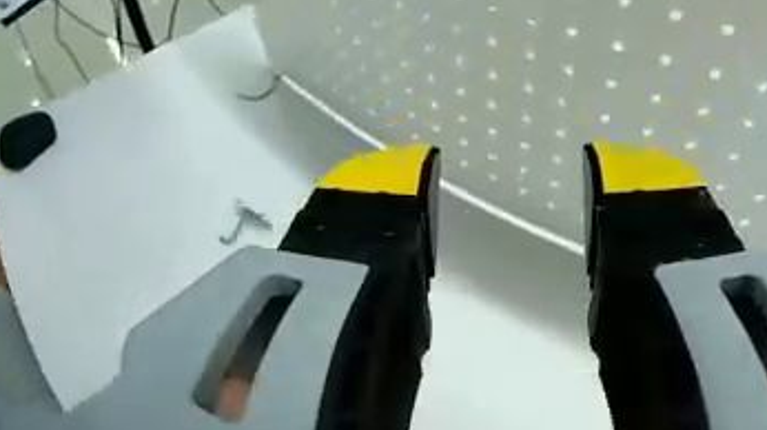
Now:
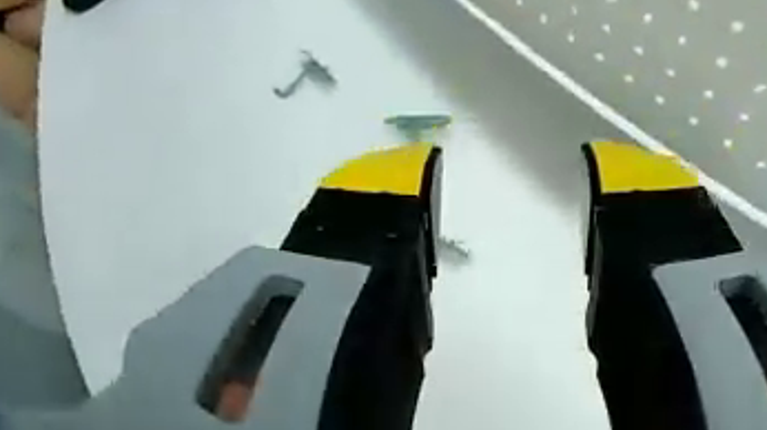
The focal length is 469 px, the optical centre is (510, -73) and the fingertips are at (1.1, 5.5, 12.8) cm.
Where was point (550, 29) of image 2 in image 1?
[472, 150]
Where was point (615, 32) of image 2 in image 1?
[533, 147]
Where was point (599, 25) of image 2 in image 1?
[517, 143]
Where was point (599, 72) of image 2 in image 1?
[523, 182]
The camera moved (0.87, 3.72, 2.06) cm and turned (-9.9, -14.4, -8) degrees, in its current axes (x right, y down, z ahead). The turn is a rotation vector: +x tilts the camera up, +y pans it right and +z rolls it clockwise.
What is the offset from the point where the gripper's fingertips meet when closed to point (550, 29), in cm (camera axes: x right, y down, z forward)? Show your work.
Same point in image 1: (472, 150)
Lens distortion: too large to triangulate
Depth ≈ 32.7 cm
Right of the camera ≈ 2.9 cm
Down from the camera ≈ 7.3 cm
From the fingertips = (right, down, depth) - fingertips = (2.9, 7.3, 32.7) - (1.1, 5.5, 12.8) = (1.8, 1.8, 19.9) cm
Would closing now pinch that exact spot? no
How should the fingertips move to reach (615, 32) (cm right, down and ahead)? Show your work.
Same point in image 1: (533, 147)
Lens distortion: too large to triangulate
Depth ≈ 27.7 cm
Right of the camera ≈ 6.4 cm
Down from the camera ≈ 6.4 cm
From the fingertips = (right, down, depth) - fingertips = (6.4, 6.4, 27.7) - (1.1, 5.5, 12.8) = (5.3, 0.9, 14.9) cm
Would closing now pinch that exact spot? no
